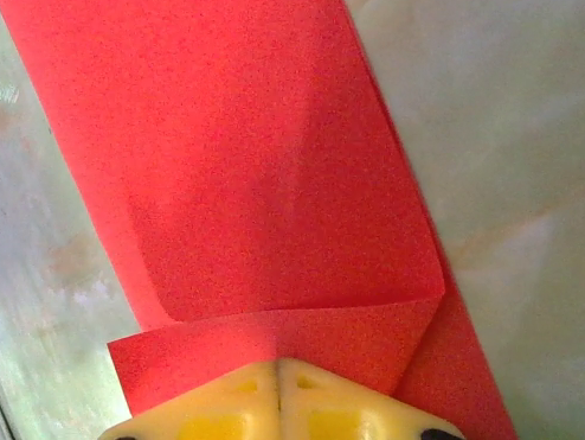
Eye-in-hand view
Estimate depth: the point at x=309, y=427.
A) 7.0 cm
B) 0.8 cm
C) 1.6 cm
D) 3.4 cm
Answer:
A
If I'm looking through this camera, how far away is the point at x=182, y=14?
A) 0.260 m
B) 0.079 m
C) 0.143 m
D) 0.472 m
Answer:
B
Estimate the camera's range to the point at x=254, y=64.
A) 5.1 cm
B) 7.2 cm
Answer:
B
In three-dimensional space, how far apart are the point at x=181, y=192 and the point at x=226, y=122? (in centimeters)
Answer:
2.4 cm
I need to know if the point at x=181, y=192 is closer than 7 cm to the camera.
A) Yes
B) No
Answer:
B
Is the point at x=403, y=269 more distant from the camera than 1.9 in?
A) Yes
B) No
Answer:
A
